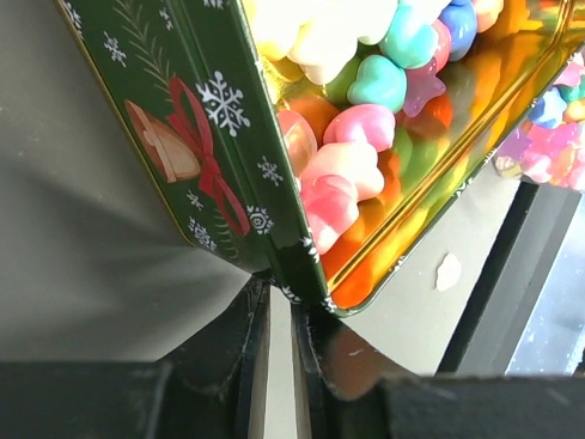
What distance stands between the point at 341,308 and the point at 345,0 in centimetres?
8.6

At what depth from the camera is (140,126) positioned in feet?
0.335

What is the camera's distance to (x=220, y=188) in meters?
0.097

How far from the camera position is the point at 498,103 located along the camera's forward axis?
0.176m

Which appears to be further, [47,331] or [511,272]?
[511,272]

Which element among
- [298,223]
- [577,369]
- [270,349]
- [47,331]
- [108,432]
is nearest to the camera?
[108,432]

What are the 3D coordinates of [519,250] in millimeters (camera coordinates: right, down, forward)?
(179, 25, 373)

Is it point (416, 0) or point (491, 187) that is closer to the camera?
point (416, 0)

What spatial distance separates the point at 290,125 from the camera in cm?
13.3

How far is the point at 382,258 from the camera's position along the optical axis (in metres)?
0.130

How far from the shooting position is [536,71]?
187 mm

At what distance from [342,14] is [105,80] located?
69mm

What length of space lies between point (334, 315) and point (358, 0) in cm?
8.9

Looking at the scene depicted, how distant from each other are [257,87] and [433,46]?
102 mm

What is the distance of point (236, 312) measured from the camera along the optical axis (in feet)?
0.356

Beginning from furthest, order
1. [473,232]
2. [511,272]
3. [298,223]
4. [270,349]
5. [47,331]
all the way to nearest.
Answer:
[511,272], [473,232], [270,349], [47,331], [298,223]

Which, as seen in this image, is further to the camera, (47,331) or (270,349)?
(270,349)

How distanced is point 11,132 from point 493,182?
0.909 feet

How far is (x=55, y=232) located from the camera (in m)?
0.104

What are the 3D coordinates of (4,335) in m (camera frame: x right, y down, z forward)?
(-0.065, 0.026, 0.102)

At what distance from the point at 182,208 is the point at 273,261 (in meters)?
0.029

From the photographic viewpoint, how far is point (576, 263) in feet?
1.742

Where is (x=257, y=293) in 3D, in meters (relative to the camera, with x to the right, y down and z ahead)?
(-0.009, 0.020, 0.123)
